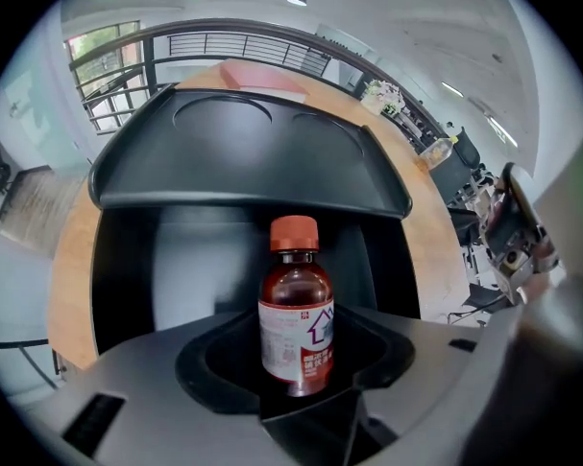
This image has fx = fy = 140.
the spot at (171, 261) z-depth ... 99 mm
measured distance the spot at (198, 201) to the spot at (343, 294) ... 153 mm
real distance the orange cap seen at (295, 234) to the spot at (204, 143) ... 89 mm
